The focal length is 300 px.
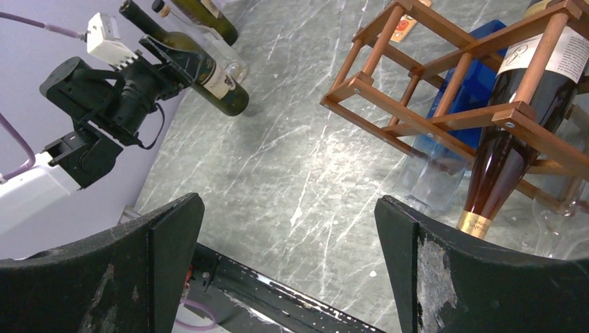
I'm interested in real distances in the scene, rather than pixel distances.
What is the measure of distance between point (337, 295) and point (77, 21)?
2.627 feet

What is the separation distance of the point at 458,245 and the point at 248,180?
0.60m

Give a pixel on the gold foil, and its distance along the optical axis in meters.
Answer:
(476,223), 0.318 meters

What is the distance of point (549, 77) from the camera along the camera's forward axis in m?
0.30

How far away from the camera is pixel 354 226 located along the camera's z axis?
1.701 feet

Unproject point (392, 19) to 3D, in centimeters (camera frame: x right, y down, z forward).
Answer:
(10.8, -17.0, 34.9)

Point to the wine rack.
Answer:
(444,66)

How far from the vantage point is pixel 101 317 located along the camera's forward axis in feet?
0.25

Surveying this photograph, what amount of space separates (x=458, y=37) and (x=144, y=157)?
0.81m

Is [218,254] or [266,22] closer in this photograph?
[218,254]

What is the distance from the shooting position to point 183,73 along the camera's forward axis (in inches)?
19.74

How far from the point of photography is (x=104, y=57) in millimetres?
450

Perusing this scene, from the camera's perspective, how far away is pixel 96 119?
1.405 feet

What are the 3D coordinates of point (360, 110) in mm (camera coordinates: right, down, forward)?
(119, -107, 592)

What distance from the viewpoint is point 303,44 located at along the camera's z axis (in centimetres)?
73.0

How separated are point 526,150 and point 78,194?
2.930 ft

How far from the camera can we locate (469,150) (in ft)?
1.17

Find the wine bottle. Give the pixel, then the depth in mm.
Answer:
[510,149], 317 mm

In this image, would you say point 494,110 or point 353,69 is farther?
point 353,69

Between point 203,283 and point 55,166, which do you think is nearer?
point 55,166
